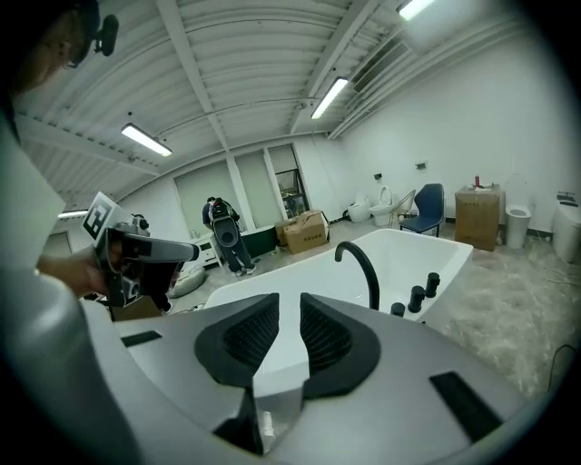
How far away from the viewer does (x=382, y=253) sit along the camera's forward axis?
99.4cm

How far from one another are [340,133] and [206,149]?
372.7 cm

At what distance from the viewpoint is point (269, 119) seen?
257.8 centimetres

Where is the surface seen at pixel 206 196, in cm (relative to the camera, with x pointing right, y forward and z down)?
(-226.1, 331.2, -87.5)

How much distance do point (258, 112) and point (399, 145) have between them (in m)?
2.923

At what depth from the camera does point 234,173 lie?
3318 millimetres

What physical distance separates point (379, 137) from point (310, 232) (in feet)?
8.856

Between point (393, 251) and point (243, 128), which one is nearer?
point (393, 251)

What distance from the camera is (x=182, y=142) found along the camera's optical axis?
2155mm

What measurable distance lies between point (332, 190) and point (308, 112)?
2167 mm

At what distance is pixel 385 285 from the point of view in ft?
3.104

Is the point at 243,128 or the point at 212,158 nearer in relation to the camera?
the point at 243,128

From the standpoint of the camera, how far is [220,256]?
3156 millimetres

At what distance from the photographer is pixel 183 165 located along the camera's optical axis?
2.924 m

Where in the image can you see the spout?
(360, 259)

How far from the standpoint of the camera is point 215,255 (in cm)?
301.1

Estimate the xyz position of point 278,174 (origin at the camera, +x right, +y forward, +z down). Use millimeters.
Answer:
(-343, 3734, -1544)

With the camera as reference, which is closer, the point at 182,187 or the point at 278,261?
the point at 278,261
